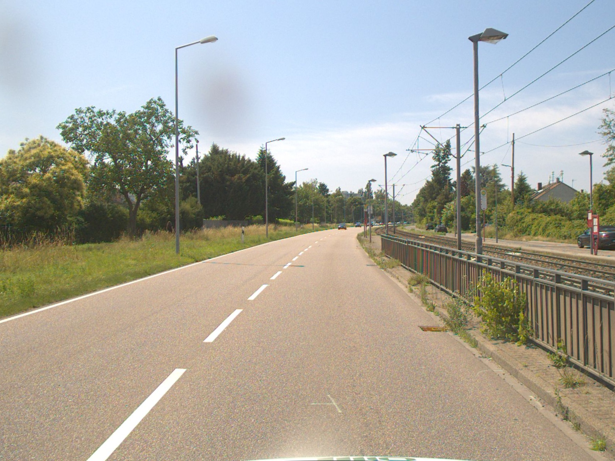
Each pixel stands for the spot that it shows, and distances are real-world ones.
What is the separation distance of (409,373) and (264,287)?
27.4 ft

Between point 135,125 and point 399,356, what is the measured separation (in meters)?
40.2

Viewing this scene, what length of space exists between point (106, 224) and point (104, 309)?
3789cm

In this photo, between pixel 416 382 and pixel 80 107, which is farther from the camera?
pixel 80 107

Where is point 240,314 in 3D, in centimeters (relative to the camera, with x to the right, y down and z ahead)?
(-109, 131, 1016)

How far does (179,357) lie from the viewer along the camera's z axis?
703 centimetres

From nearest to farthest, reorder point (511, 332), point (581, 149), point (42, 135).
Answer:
point (511, 332)
point (581, 149)
point (42, 135)

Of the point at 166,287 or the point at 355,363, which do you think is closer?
the point at 355,363

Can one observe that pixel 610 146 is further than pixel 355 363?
Yes

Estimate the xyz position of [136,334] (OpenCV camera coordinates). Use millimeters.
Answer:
(-2296, 1339, 8459)

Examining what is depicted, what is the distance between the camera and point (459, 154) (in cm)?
3794

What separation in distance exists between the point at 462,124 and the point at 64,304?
3076 cm

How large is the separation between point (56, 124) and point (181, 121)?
8888 mm

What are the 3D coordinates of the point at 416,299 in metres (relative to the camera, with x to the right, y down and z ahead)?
(2.17, 1.32, 12.26)

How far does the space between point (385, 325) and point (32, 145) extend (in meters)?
27.9

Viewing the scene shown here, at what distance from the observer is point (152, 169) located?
44.7m

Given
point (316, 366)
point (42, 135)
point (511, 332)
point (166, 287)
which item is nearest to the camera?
point (316, 366)

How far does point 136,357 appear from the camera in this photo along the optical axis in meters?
7.07

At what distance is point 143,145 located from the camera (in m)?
44.8

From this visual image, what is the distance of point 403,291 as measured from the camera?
13.8 meters

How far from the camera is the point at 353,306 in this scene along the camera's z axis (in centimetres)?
1133

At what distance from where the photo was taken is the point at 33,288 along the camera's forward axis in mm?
12918

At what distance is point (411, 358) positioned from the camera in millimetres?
7078
